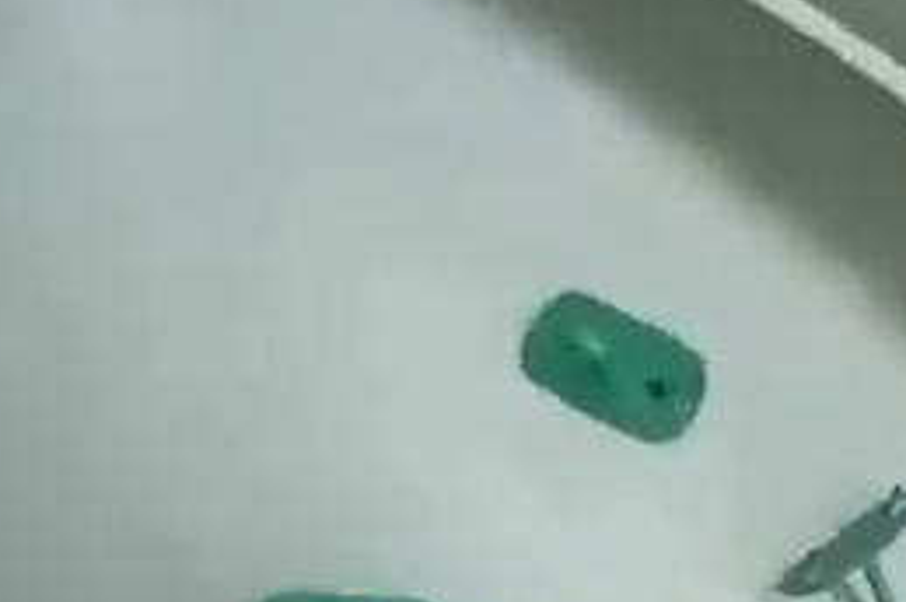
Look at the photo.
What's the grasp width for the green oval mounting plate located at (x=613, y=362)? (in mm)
25 mm
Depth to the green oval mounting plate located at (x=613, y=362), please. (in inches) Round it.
7 in
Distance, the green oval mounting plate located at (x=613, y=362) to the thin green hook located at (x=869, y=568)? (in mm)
77 mm
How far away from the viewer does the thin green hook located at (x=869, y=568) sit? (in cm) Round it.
13 cm
